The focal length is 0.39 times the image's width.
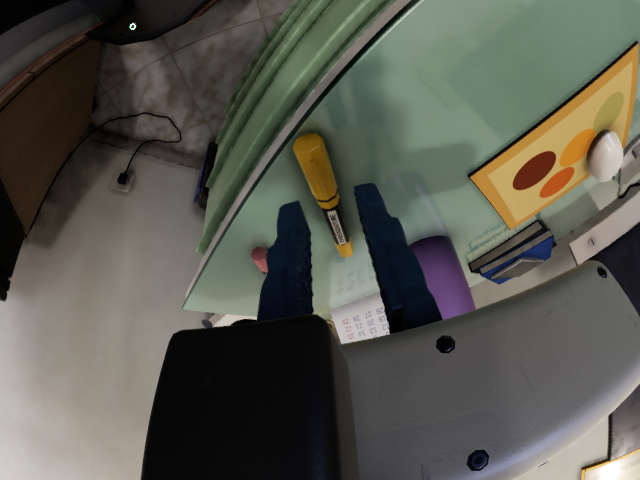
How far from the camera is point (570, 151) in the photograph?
0.488 ft

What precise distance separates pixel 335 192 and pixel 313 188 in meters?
0.017

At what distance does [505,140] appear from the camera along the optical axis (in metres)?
0.145

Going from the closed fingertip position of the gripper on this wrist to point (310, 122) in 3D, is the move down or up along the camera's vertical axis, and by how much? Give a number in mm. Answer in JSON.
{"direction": "up", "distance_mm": 51}

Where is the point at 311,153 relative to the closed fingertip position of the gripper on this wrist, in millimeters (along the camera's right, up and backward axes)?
(3, 32, 10)

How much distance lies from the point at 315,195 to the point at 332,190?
0.038 feet

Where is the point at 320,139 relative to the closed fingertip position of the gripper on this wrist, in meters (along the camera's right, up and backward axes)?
(0.008, 0.041, 0.009)

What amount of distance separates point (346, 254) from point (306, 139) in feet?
0.435

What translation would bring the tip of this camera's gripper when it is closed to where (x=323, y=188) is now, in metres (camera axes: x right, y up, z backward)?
(0.010, 0.018, -0.013)

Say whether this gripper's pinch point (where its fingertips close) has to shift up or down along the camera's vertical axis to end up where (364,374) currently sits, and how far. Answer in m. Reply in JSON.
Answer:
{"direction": "down", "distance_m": 0.041}

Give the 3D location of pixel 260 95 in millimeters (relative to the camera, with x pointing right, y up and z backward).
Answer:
(-96, 234, -349)

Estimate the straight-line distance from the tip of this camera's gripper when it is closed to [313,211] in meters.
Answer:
0.063

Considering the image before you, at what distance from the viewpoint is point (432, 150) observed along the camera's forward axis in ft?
0.502

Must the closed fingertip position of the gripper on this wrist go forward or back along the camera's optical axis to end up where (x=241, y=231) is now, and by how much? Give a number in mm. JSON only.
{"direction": "forward", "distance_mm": 71}

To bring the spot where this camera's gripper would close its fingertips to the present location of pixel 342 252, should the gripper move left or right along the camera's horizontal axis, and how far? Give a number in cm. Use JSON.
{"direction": "right", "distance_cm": 2.9}

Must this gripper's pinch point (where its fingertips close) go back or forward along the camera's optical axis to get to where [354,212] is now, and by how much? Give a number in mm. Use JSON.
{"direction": "forward", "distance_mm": 71}

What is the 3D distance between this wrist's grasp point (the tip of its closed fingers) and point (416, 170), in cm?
9.4

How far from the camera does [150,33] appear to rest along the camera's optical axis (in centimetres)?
35.2

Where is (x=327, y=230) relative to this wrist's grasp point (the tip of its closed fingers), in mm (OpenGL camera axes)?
(14, -5, -90)

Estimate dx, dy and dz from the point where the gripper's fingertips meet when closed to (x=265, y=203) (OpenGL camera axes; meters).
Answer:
(-0.033, 0.014, -0.044)
